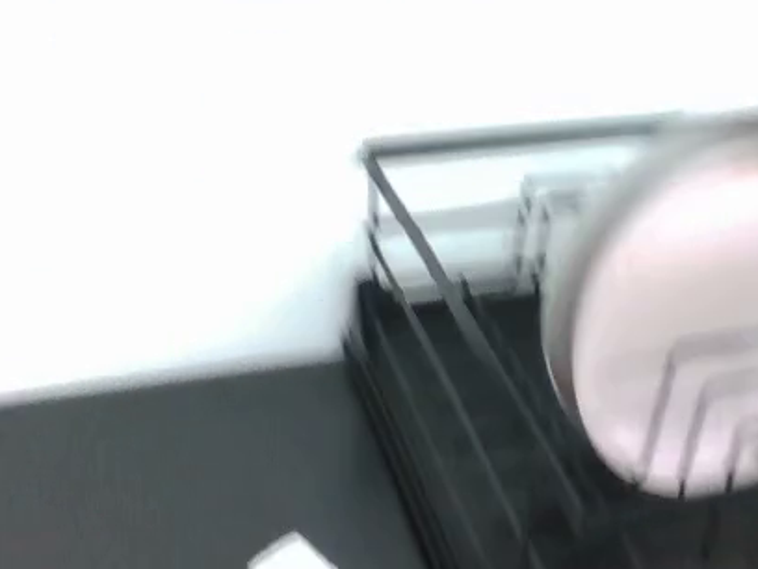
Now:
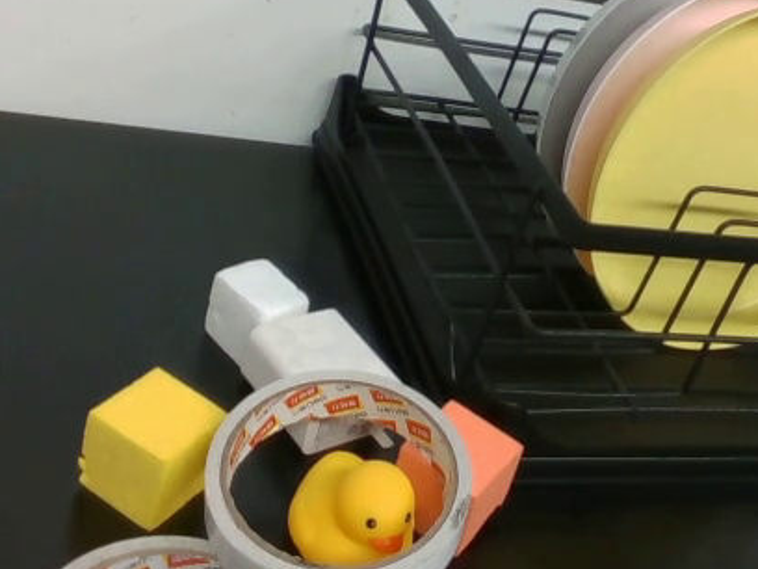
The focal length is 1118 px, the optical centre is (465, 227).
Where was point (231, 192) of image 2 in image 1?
[265, 437]
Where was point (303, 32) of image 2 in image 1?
[307, 251]
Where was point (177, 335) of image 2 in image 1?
out of view
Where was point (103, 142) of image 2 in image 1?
[136, 412]
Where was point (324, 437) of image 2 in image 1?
out of view
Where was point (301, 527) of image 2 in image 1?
out of view
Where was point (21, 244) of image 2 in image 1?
[68, 565]
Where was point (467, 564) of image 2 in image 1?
out of view
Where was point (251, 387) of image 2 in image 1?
out of view
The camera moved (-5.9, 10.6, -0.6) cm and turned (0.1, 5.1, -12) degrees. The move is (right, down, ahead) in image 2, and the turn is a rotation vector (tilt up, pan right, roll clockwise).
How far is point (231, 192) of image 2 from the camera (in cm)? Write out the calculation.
Match in image 1: (265, 437)
Lens distortion: small
Without the rotation = (265, 437) rotated by (-0.1, -5.1, 12) degrees = (120, 386)
Parallax in y = 386 - 192 = 194 px
Pixels from centre = 386 - 227 = 159 px
Depth = (focal length * move down - pixels from centre * move ahead) / parallax = (1118 * 10.6 - 159 * (-0.6)) / 194 = (11850.8 - (-95.4)) / 194 = 11946.2 / 194 = 61.6 cm
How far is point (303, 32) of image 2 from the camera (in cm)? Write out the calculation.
Match in image 1: (307, 251)
Lens distortion: small
Without the rotation = (307, 251) rotated by (-0.1, -5.1, 12) degrees = (203, 209)
Parallax in y = 209 - 32 = 177 px
Pixels from centre = 209 - 227 = -18 px
Depth = (focal length * move down - pixels from centre * move ahead) / parallax = (1118 * 10.6 - (-18) * (-0.6)) / 177 = (11850.8 - 10.8) / 177 = 11840 / 177 = 66.9 cm
